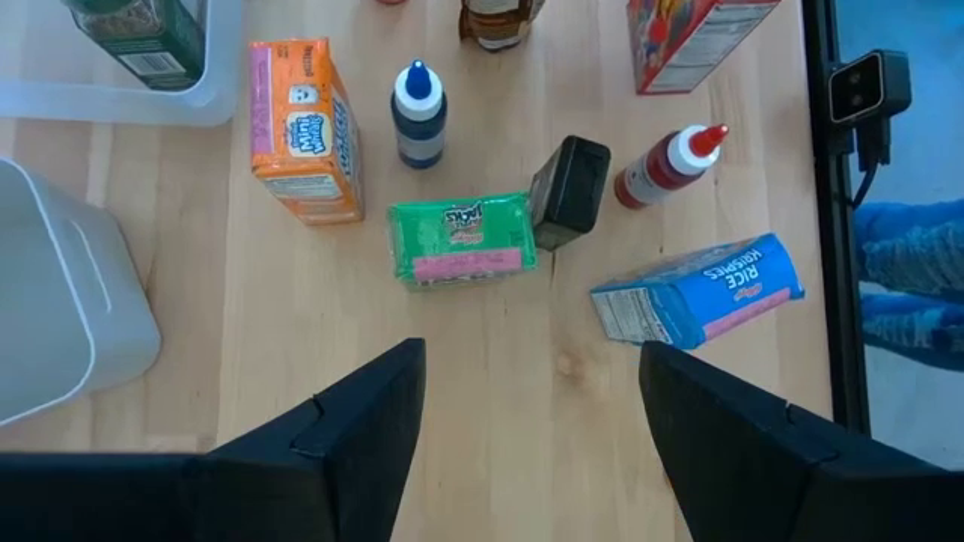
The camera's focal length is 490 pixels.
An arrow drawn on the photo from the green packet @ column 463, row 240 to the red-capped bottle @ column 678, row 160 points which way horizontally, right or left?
right

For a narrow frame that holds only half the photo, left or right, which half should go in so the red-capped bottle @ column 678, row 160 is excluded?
left

